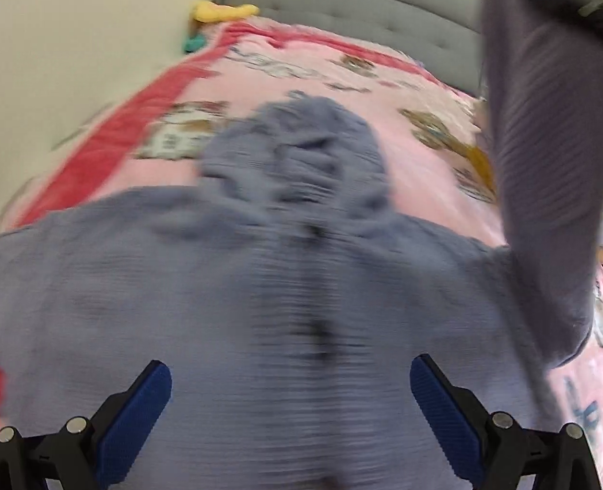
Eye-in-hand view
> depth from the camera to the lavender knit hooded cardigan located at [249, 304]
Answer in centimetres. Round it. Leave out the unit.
24
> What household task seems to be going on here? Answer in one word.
Folding
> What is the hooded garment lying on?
The hooded garment is lying on a pink patterned blanket on a bed.
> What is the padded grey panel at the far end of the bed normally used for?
It is a headboard, normally used to lean against when sitting up in bed.
